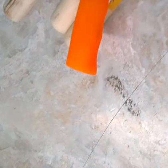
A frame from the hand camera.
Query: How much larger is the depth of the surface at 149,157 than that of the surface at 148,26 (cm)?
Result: around 3.8 centimeters
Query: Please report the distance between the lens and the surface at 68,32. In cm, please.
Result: around 26.5 centimeters
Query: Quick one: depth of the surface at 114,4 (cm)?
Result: around 22.9 centimeters
